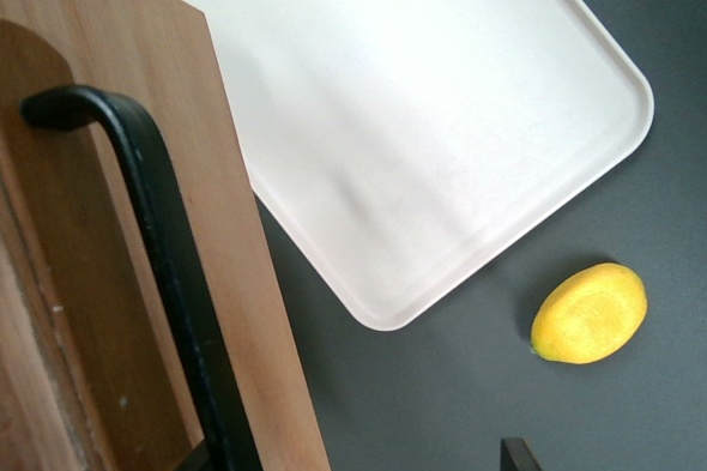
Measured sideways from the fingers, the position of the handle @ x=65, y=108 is 7.1 centimetres to the left.
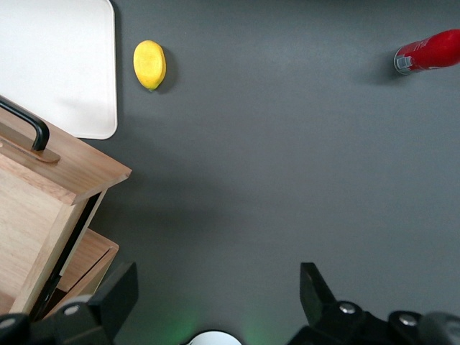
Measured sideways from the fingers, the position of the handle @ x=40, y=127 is 20.1 centimetres to the left.
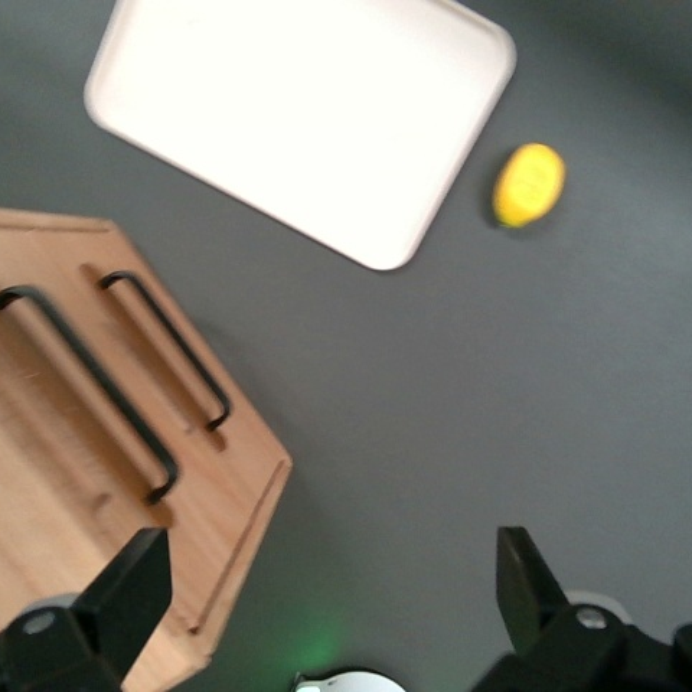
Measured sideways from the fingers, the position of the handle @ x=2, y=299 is 21.8 centimetres to the left.
